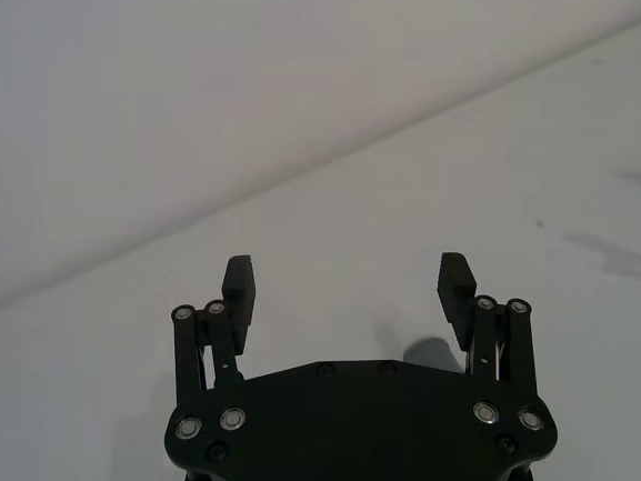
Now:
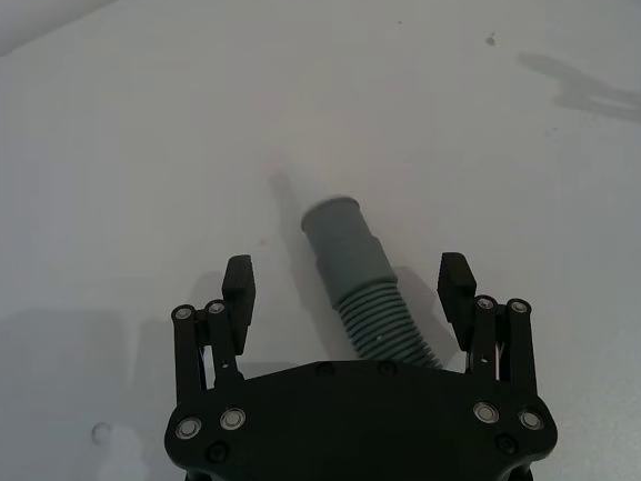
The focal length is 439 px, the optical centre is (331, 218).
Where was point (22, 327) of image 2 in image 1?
hidden
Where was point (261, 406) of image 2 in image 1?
on the gripper
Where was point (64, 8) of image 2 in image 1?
[215, 203]
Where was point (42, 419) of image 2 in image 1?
out of view
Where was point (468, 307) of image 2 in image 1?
on the gripper
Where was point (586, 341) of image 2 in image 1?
out of view
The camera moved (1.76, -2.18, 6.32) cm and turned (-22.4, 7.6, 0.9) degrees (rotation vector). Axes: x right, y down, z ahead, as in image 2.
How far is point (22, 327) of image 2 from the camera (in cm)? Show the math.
In image 1: hidden, so can't triangulate
Depth by eye ≈ 19.4 cm
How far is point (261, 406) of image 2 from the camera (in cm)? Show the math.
In image 1: it moves with the camera, so can't triangulate
Depth by eye ≈ 10.4 cm
